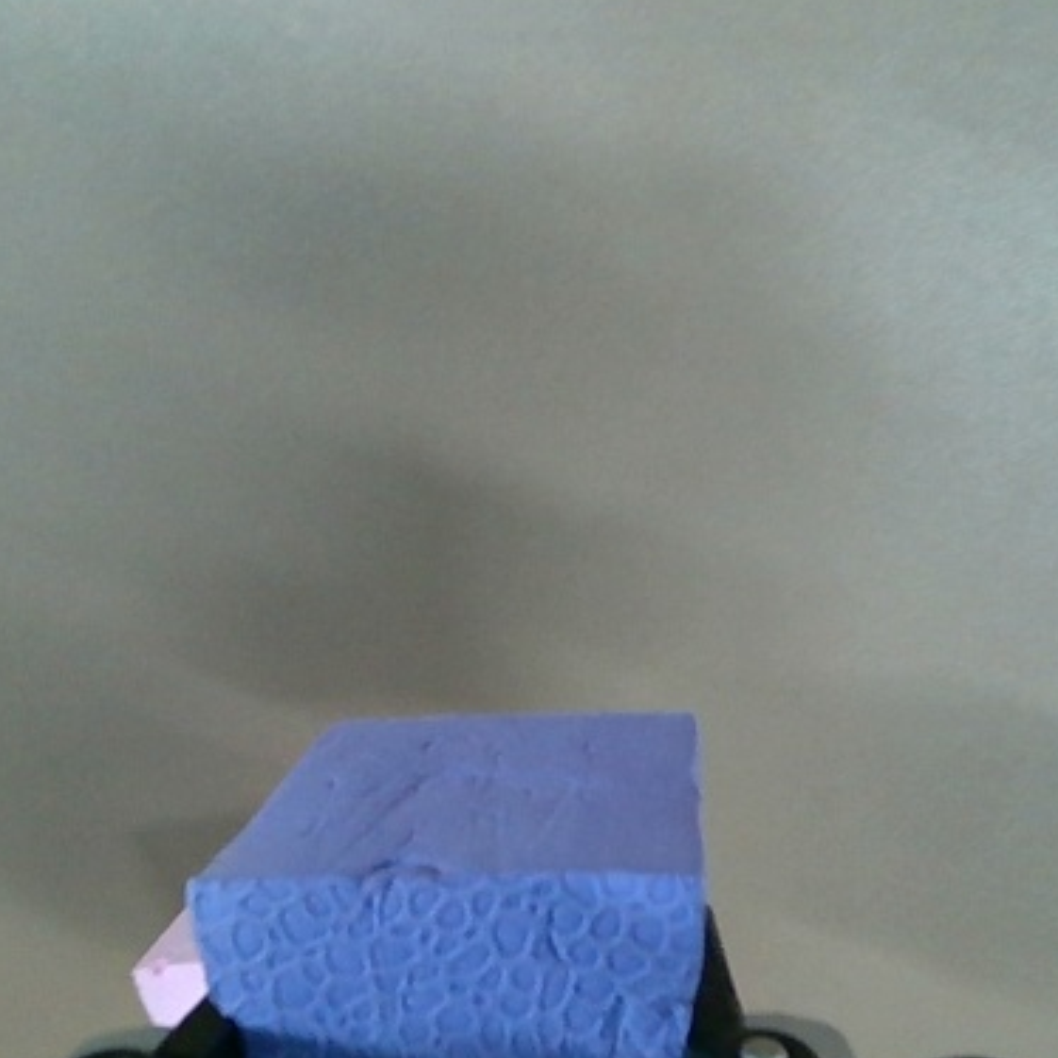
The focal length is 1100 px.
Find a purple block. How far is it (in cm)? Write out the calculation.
Position in the image: (451, 932)
Endpoints: (208, 977), (698, 970)
Size in pixels = sqrt((698 - 208)^2 + (977 - 970)^2) = 490 px
Actual size: about 5.6 cm
Distance = focal length * actual size / size in pixels = 1100 * 5.6 / 490 = 12.6 cm
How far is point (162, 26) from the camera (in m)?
0.265
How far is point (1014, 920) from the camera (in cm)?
28.7
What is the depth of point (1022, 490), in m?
0.257
